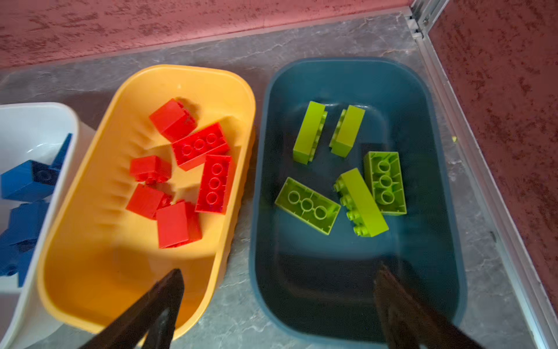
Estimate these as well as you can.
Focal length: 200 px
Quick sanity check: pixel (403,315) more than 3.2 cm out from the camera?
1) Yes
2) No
1

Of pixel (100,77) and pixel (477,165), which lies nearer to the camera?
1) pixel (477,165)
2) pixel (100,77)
1

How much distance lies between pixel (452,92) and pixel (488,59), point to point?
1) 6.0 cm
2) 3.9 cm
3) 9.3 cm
1

